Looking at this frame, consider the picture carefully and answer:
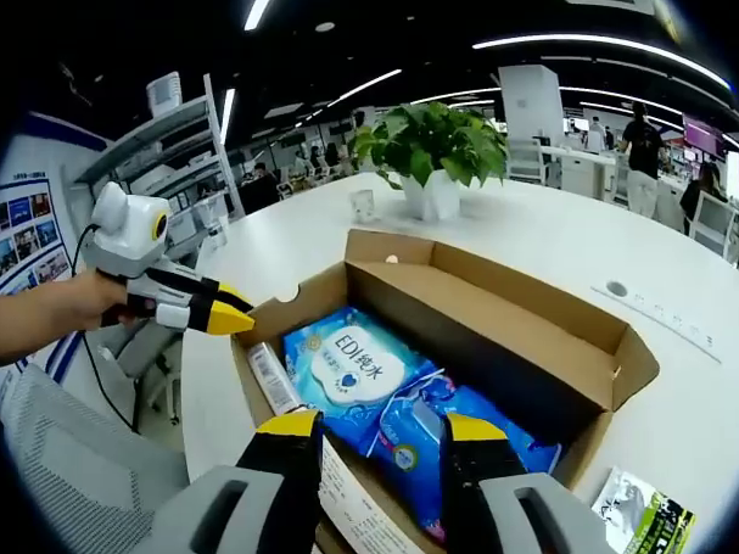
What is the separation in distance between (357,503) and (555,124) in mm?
5697

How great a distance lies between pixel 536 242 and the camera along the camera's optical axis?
0.42 metres

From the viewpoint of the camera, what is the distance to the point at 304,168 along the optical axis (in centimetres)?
532.6

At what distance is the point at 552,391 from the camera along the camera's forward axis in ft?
0.38

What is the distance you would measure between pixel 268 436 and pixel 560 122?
5715 millimetres

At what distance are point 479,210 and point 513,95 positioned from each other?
17.302ft

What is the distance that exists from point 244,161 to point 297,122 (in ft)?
5.23

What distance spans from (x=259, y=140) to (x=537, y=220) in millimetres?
6432

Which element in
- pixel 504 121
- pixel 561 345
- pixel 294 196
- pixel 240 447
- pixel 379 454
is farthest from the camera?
pixel 504 121

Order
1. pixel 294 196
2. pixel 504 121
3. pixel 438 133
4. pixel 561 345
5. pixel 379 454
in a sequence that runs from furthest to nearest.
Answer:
pixel 504 121 > pixel 294 196 > pixel 438 133 > pixel 561 345 > pixel 379 454

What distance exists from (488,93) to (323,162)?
408.3cm

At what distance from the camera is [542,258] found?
37.4 centimetres

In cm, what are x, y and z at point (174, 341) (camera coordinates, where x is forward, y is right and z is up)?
(142.1, -140.7, -43.1)

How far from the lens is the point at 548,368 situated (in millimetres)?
121

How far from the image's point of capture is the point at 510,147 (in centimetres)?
250.3

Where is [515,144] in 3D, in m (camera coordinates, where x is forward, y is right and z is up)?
(2.431, 1.713, 1.630)

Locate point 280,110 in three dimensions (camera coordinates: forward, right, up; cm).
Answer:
(469.1, -203.0, 379.4)

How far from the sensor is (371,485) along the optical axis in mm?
151

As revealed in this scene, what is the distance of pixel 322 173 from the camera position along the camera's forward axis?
198.23 inches

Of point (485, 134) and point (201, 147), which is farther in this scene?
point (201, 147)

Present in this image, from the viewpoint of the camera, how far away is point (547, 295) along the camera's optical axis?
242 mm

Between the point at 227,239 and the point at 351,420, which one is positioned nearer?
the point at 351,420

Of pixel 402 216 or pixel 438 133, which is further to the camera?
pixel 402 216
